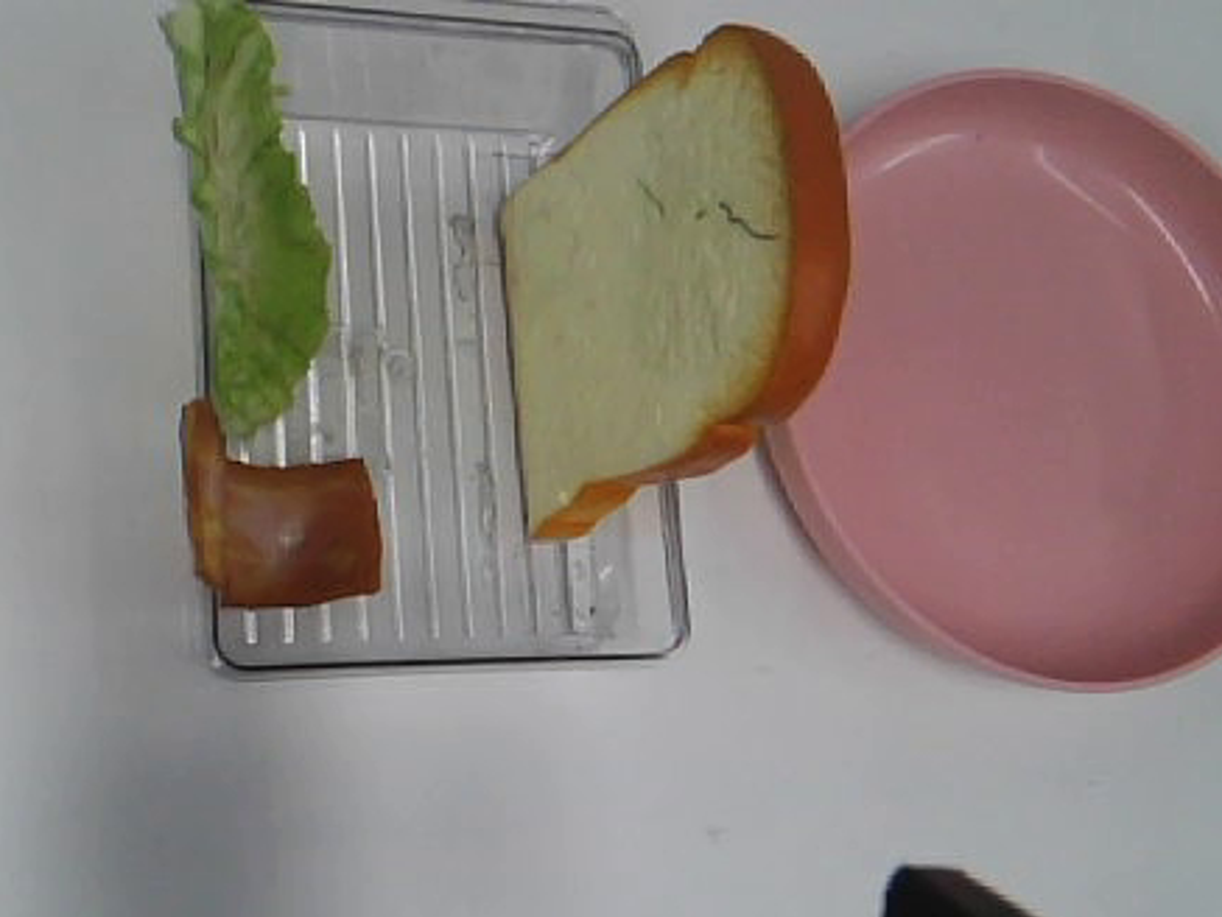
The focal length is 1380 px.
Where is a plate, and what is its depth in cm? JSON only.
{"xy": [1047, 459], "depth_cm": 47.4}
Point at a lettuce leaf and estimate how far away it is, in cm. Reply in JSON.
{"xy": [264, 244], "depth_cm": 39.3}
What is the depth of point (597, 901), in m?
0.412
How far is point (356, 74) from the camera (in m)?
0.413
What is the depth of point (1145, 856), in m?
0.464
